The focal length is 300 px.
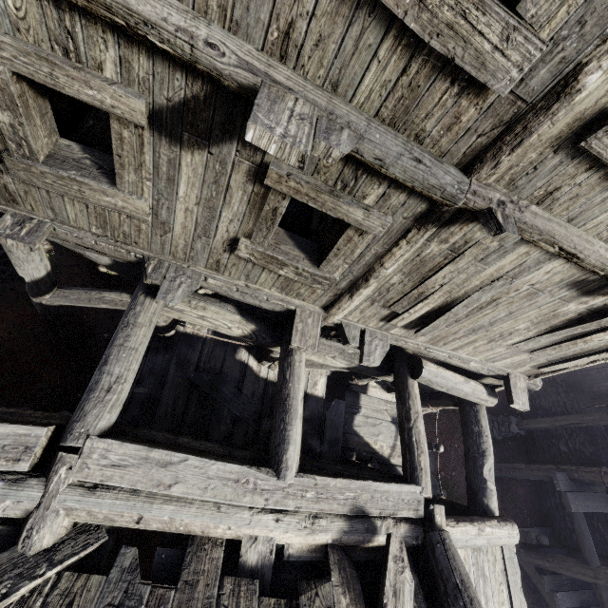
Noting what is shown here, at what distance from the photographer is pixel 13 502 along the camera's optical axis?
8.79ft

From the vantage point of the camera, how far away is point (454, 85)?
2.19 meters

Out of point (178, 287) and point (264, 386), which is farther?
point (264, 386)

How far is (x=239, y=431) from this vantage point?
6504 millimetres

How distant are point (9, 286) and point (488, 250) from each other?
10697 millimetres

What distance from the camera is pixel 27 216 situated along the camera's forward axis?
3.69m

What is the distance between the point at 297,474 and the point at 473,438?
173 inches

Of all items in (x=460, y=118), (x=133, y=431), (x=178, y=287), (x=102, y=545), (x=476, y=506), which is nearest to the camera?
(x=460, y=118)

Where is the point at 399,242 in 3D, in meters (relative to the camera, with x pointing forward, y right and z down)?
(3.45, 1.08, -0.69)

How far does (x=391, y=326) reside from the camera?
5031mm

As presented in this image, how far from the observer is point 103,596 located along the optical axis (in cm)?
257

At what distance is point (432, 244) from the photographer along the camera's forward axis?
3406 mm

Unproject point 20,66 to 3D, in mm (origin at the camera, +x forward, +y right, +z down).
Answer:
(2305, -2150, -1797)

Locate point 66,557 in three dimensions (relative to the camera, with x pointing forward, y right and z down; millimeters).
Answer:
(2668, -2080, 2222)

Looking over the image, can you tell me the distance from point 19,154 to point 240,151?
222 centimetres

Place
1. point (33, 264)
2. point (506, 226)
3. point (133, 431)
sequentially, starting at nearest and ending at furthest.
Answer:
point (506, 226) < point (133, 431) < point (33, 264)

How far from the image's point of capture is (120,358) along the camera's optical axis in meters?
3.54

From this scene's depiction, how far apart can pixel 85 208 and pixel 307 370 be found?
561cm

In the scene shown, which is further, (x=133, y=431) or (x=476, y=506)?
(x=476, y=506)

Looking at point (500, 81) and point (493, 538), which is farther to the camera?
point (493, 538)

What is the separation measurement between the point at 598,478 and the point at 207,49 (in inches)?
489

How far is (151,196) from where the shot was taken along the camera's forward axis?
332 centimetres

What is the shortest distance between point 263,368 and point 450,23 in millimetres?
6551
